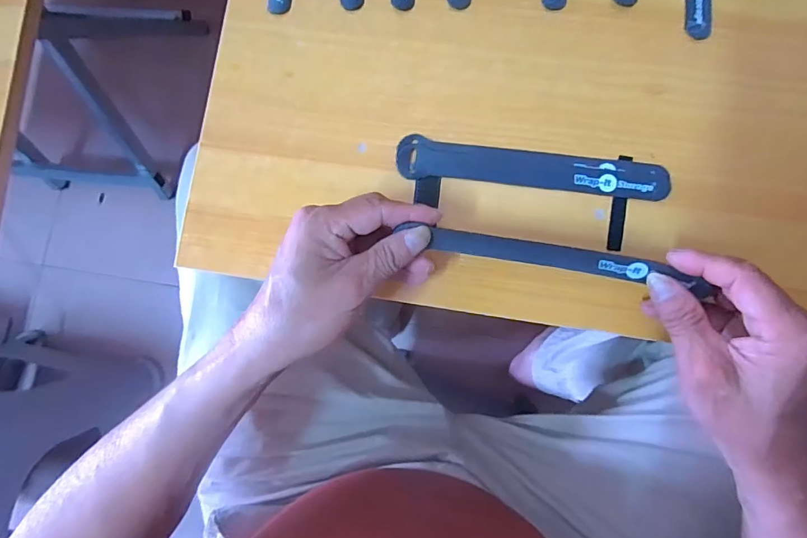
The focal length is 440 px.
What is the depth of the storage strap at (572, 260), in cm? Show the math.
Endpoints: (431, 235), (716, 288)
Actual size: about 19.1 cm
Apparent size = sqrt((716 - 431)^2 + (288 - 235)^2) = 290 px
Depth = focal length * actual size / apparent size = 440 * 19.1 / 290 = 29.0 cm
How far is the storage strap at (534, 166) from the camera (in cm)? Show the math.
Endpoints: (396, 155), (670, 180)
Actual size: about 20.9 cm
Apparent size = sqrt((670 - 396)^2 + (180 - 155)^2) = 275 px
Depth = focal length * actual size / apparent size = 440 * 20.9 / 275 = 33.4 cm
